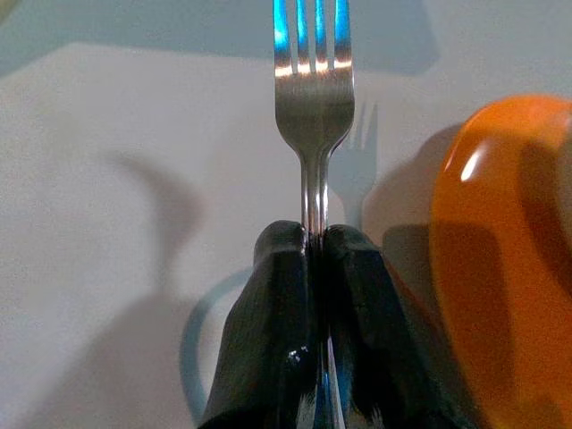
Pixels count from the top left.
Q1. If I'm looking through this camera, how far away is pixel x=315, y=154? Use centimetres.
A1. 10.8 cm or so.

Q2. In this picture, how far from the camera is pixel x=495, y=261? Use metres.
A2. 0.153 m or so.

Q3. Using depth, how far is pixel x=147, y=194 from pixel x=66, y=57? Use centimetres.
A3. 9.9 cm

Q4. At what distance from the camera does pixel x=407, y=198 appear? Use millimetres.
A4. 157 mm, roughly.

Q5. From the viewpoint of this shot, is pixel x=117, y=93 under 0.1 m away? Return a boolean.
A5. false

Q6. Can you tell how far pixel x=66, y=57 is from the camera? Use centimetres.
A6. Roughly 18.6 cm from the viewpoint.

